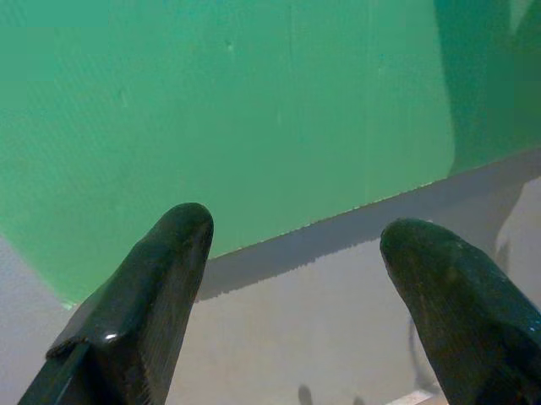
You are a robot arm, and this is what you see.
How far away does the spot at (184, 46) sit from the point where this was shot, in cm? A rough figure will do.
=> 15 centimeters.
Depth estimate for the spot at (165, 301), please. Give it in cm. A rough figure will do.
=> 7 centimeters.
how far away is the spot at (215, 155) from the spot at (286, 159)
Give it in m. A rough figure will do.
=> 0.04 meters.
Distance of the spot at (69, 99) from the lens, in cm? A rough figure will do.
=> 15 centimeters.
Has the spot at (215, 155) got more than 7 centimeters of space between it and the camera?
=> Yep.
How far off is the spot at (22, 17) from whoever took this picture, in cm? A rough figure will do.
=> 14 centimeters.
